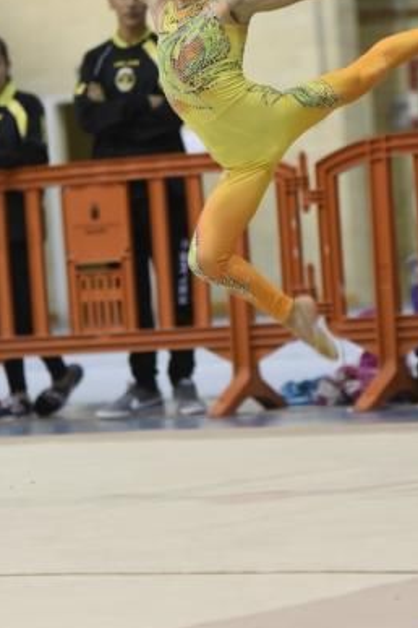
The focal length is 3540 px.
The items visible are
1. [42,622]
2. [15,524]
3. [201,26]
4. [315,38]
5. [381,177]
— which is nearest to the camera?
[42,622]

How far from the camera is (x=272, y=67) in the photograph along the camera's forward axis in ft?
115

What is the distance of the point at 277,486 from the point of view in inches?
439

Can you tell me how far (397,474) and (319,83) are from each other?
1.59 m

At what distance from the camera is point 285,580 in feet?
25.7

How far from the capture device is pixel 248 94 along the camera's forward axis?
12.1 meters

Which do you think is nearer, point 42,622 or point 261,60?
point 42,622

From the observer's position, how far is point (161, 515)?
10070 mm

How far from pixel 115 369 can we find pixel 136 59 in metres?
7.81

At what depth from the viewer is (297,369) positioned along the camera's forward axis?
21.9m

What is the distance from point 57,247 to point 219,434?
22.0m

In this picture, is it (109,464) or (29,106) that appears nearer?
(109,464)

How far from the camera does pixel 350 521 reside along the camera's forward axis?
9.47 meters

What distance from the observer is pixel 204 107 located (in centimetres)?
1215

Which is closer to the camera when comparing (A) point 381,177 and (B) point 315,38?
(A) point 381,177

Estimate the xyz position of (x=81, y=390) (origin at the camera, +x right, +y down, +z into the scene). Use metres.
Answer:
(-0.76, 0.46, 21.18)

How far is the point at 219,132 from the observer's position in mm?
12298

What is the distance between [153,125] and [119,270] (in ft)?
2.45

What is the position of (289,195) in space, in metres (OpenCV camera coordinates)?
(0.39, -0.57, 17.20)

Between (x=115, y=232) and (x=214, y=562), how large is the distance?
9228 mm

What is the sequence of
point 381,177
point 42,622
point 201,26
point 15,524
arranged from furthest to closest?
point 381,177
point 201,26
point 15,524
point 42,622

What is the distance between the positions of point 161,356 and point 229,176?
15.2m

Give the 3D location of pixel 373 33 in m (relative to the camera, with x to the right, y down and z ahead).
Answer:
(1.75, -2.99, 37.68)
